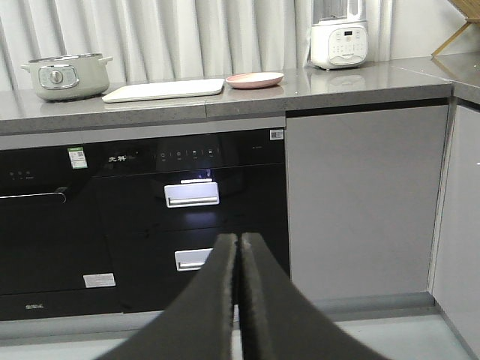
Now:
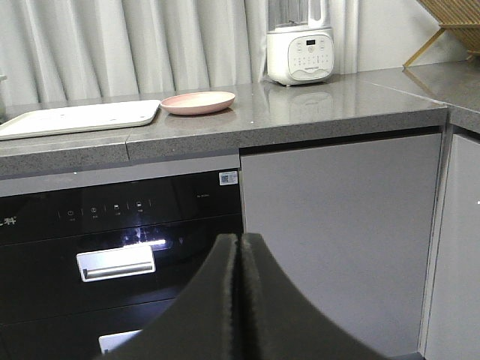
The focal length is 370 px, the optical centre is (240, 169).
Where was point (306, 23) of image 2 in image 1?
[345, 17]
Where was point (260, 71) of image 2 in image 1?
[304, 58]
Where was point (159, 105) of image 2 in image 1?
[224, 81]
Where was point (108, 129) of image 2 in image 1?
[189, 97]
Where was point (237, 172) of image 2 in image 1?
[283, 130]
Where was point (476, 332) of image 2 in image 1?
[469, 262]
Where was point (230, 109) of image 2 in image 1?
[278, 85]
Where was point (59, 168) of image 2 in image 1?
[158, 121]
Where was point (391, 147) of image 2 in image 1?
[406, 114]
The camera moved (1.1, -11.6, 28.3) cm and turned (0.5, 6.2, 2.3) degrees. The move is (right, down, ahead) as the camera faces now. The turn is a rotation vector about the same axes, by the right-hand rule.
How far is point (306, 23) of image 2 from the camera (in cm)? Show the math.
In image 1: (345, 17)
Lens distortion: small
Without the rotation = (345, 17) rotated by (-0.5, -6.2, -2.3) degrees = (297, 21)
Shift in x = 297 - 306 = -9 px, too small to triangulate
Depth by eye ≈ 121.9 cm
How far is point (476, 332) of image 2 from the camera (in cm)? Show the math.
In image 1: (469, 262)
Lens distortion: small
Without the rotation = (469, 262) rotated by (-0.5, -6.2, -2.3) degrees = (421, 252)
Shift in y = 252 - 332 = -80 px
Pixels from centre = 252 - 169 = 83 px
Depth = (focal length · move down - pixels from centre · move ahead) / shift = (370 · (-11.6) - 83 · 28.3) / (-80) = (-4292 - 2348.9) / (-80) = -6640.9 / (-80) = 83.0 cm
